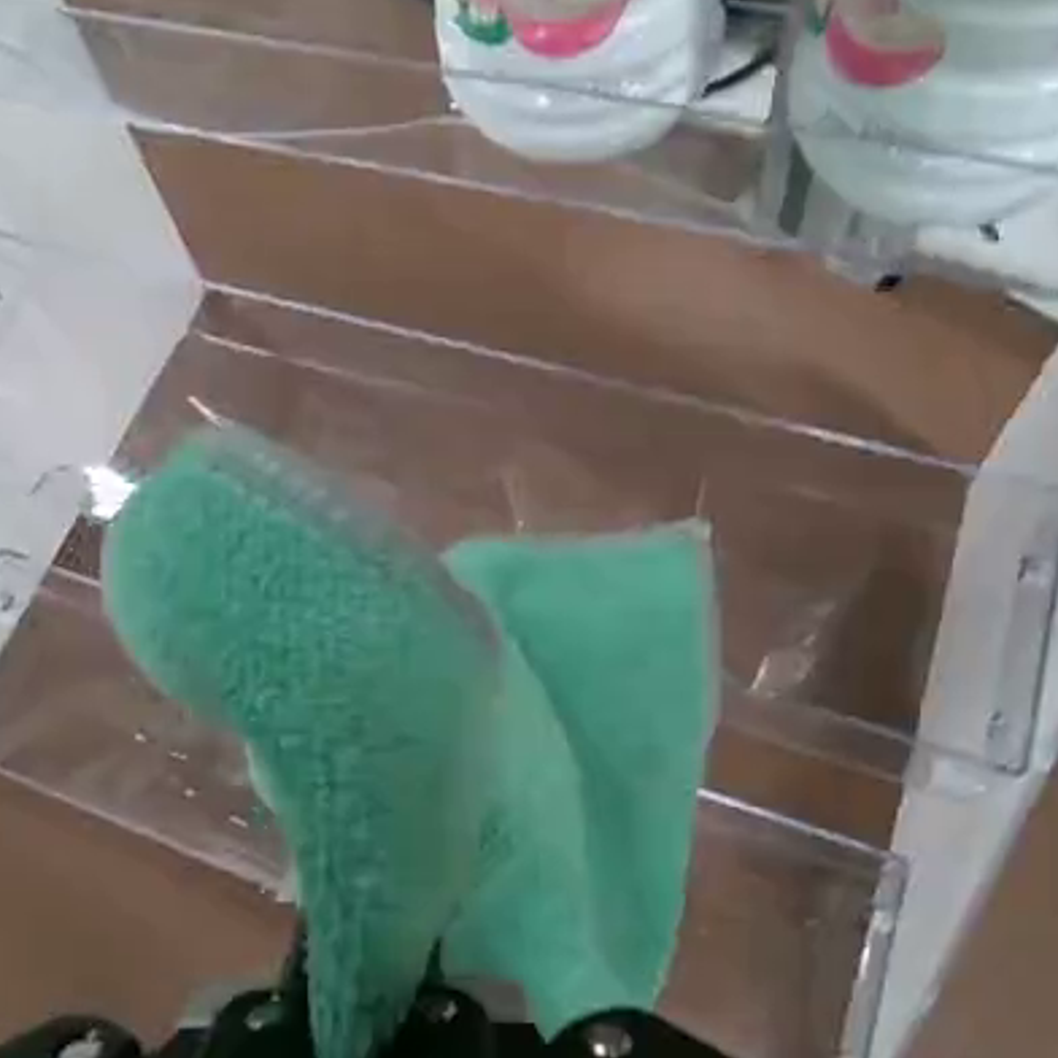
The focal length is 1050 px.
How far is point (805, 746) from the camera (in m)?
0.361
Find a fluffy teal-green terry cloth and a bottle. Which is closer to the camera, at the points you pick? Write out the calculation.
Fluffy teal-green terry cloth: at (476, 730), depth ≈ 11.9 cm
Bottle: at (578, 9), depth ≈ 20.6 cm
Comparison: 11.9 < 20.6
Closer to the camera: fluffy teal-green terry cloth
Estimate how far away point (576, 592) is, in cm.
13.7
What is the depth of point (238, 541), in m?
0.121
